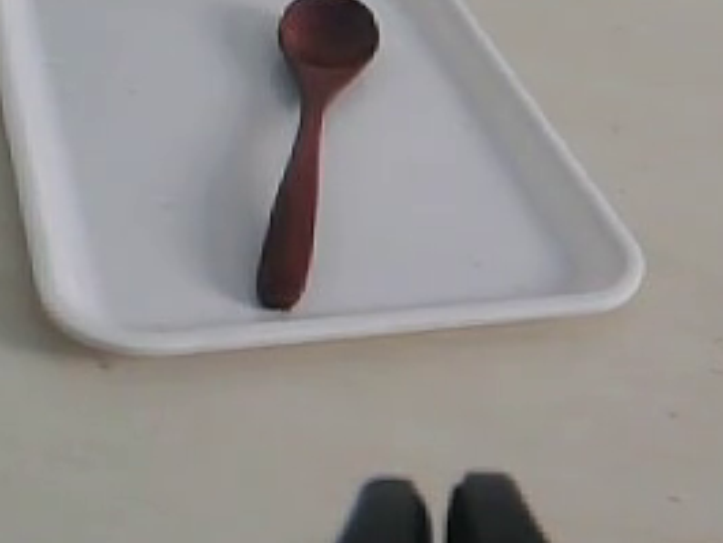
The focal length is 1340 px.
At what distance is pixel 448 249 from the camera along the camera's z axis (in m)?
0.450

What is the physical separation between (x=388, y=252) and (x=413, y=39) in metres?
0.152

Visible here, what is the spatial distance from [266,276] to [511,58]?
0.201 metres

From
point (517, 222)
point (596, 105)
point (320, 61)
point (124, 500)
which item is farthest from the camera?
point (596, 105)

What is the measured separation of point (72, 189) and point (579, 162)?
0.624 feet

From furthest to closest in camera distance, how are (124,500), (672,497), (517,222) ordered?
(517,222) → (672,497) → (124,500)

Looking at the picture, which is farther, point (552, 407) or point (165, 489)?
point (552, 407)

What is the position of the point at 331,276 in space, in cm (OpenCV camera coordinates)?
(-0.9, 0.2, 43.0)

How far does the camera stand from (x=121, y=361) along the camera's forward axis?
38.8 cm

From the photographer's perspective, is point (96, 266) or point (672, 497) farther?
point (96, 266)

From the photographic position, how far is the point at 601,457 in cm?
38.5

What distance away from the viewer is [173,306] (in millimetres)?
408

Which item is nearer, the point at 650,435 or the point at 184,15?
the point at 650,435

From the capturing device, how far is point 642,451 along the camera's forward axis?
1.278 feet

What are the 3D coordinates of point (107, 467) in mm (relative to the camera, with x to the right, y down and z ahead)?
(-65, 51, 357)

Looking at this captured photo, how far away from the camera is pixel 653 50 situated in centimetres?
59.4

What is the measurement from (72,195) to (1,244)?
3.1 centimetres

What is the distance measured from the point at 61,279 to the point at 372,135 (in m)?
0.147

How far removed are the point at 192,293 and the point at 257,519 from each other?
3.49 inches

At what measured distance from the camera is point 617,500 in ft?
1.223

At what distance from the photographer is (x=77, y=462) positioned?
357 mm

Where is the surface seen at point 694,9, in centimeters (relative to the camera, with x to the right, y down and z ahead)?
(16.0, -12.6, 63.5)

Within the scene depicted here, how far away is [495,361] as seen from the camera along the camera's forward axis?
1.350ft
